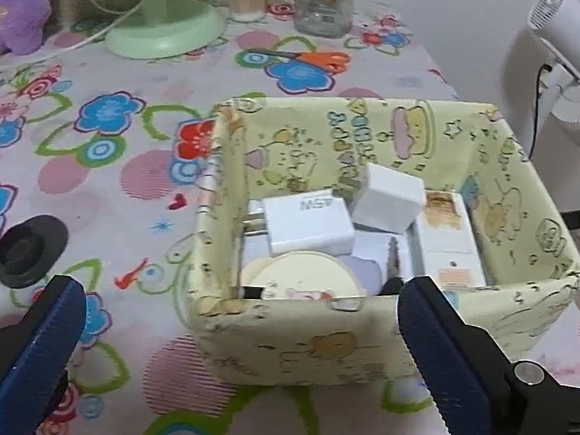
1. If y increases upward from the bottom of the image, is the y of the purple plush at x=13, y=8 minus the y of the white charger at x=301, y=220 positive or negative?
positive
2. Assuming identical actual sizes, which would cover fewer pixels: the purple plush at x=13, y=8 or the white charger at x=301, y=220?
the purple plush
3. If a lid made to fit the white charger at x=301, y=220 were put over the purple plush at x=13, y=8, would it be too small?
yes
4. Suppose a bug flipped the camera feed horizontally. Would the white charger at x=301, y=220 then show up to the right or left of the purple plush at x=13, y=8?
left
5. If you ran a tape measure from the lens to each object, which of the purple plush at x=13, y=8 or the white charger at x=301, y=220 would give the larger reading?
the purple plush
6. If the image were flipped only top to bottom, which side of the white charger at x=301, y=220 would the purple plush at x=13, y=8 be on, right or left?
left
